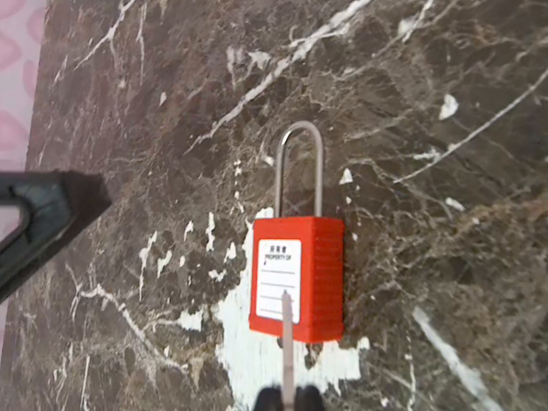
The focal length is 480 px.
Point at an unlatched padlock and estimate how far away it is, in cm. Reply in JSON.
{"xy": [299, 246], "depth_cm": 19.0}
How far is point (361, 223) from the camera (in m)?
0.195
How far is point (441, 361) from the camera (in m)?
0.160
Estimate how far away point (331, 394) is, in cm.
19.2
